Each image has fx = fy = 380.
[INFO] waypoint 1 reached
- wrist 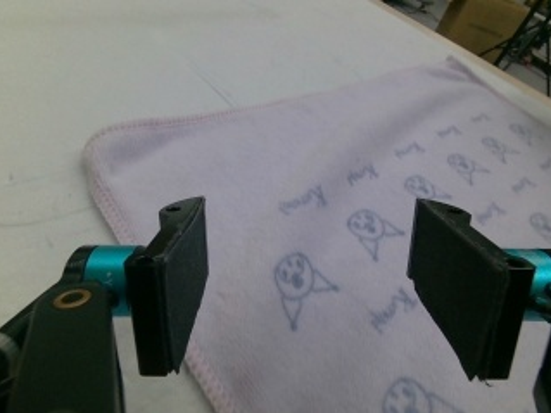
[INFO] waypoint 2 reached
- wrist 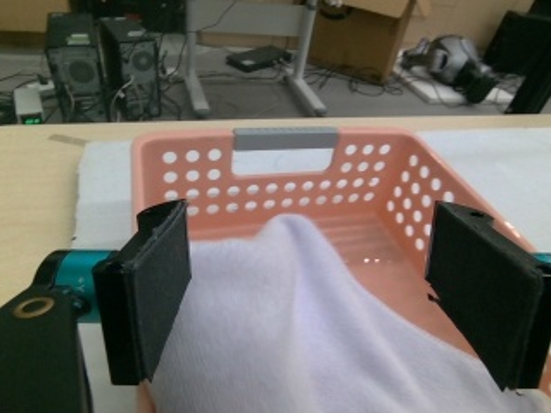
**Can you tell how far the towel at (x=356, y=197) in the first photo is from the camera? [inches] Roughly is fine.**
Approximately 8 inches

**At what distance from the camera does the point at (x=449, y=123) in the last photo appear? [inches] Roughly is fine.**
Approximately 22 inches

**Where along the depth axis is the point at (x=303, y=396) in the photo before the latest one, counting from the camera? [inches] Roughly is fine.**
Approximately 5 inches

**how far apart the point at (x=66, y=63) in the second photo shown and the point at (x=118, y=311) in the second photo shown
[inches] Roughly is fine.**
Approximately 59 inches

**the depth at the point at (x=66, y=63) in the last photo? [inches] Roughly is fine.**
Approximately 51 inches

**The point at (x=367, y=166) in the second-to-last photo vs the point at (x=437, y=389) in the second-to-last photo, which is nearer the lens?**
The point at (x=437, y=389) in the second-to-last photo

